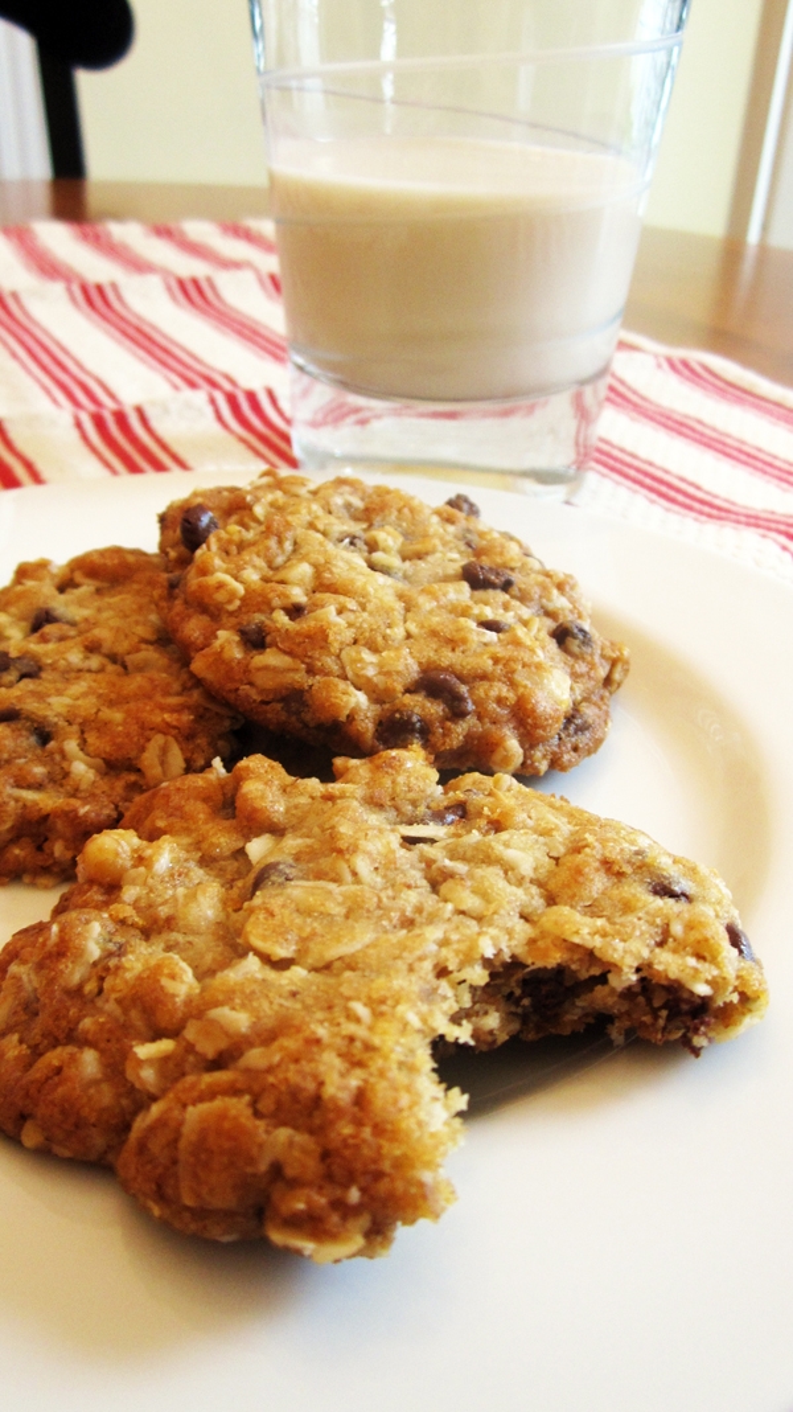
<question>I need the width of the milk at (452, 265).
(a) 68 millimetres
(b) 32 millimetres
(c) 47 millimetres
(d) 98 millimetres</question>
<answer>(a) 68 millimetres</answer>
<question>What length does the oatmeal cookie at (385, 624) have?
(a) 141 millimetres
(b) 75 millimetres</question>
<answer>(b) 75 millimetres</answer>
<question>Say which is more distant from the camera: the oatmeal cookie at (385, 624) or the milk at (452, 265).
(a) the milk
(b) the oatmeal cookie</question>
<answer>(a) the milk</answer>
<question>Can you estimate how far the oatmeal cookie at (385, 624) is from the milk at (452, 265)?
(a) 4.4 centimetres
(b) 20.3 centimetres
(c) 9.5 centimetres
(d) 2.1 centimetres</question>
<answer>(c) 9.5 centimetres</answer>
